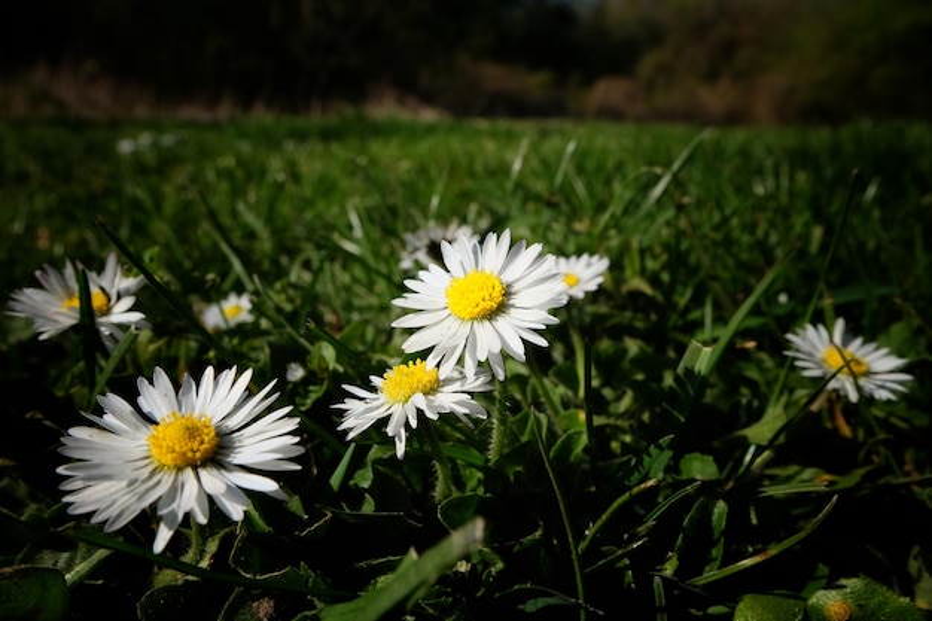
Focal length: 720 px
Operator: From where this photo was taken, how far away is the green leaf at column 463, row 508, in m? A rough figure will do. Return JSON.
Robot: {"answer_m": 0.08}
